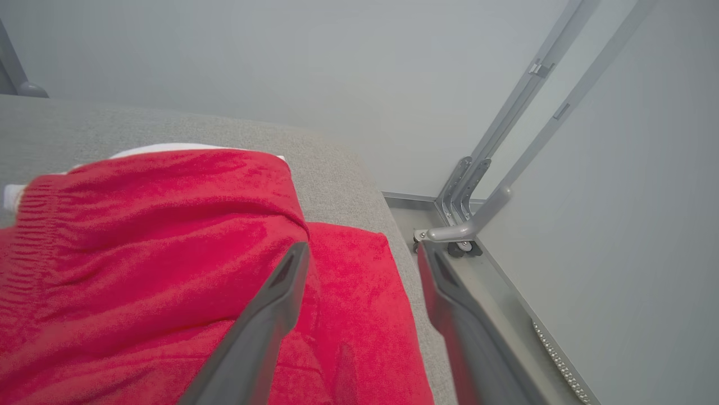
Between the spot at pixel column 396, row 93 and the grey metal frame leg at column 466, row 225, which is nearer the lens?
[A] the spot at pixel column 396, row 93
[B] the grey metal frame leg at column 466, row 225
A

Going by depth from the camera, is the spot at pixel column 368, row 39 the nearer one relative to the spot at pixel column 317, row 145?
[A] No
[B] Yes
A

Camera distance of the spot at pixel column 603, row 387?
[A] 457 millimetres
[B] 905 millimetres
A

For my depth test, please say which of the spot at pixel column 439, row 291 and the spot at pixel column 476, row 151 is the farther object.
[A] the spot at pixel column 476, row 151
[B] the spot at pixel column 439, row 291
A

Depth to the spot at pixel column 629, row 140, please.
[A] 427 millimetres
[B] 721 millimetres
A

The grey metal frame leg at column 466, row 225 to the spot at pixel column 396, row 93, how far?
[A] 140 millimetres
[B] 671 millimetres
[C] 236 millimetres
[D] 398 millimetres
D

